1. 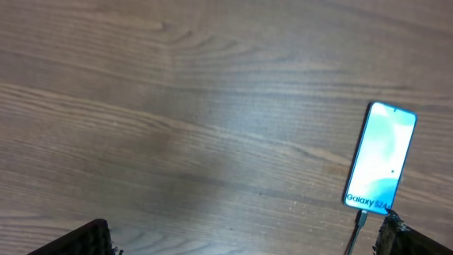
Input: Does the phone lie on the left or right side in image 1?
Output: Right
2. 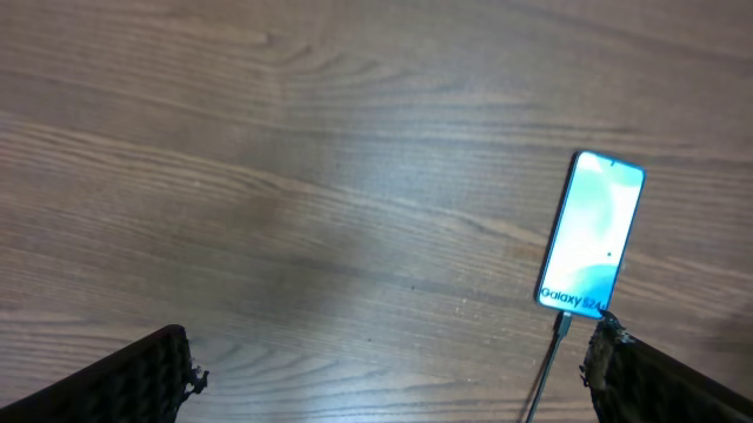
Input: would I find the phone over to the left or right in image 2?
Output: Right
